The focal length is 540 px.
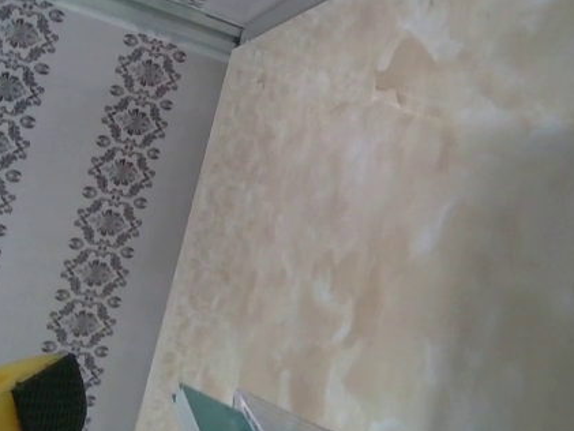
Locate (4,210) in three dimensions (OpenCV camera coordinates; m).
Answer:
(-0.299, -0.006, 0.601)

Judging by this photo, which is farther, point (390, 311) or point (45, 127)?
point (45, 127)

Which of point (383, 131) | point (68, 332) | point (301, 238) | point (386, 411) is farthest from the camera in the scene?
point (68, 332)

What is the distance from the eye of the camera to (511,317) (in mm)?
141

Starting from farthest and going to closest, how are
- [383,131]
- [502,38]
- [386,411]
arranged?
[383,131] → [386,411] → [502,38]

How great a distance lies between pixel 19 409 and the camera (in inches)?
3.26

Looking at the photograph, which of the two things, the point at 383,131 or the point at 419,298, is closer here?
the point at 419,298

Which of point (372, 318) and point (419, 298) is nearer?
point (419, 298)

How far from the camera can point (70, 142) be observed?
0.61 m

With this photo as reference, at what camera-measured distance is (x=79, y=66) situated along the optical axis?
60.1cm

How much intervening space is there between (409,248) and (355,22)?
0.473 feet

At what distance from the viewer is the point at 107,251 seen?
0.64 metres

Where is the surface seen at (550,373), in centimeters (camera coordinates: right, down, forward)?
(6.4, 3.8, 12.6)

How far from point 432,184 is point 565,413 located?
0.285 feet

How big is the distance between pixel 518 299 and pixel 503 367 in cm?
1.9

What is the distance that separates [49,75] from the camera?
1.947 ft

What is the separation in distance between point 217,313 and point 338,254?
181 mm

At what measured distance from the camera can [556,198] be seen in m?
0.13

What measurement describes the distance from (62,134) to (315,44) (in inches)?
15.10

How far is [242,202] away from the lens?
15.78 inches

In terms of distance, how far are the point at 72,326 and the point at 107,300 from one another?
45 mm

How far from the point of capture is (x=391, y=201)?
0.21 metres

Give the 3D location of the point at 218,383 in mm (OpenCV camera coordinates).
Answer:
(-43, 108, 361)
